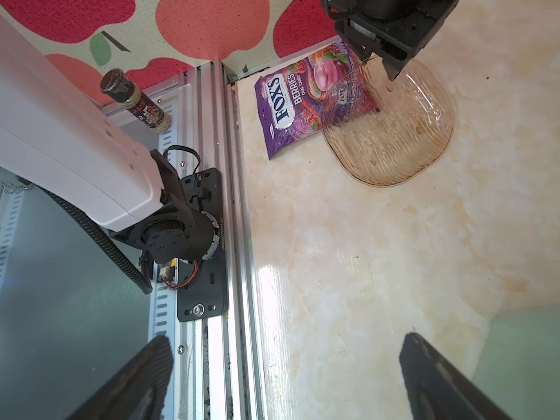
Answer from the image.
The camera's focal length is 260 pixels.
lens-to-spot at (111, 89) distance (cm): 37.8
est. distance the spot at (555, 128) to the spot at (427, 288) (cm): 21.9
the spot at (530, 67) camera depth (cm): 30.3
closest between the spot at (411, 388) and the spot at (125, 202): spot at (411, 388)
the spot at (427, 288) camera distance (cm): 27.8
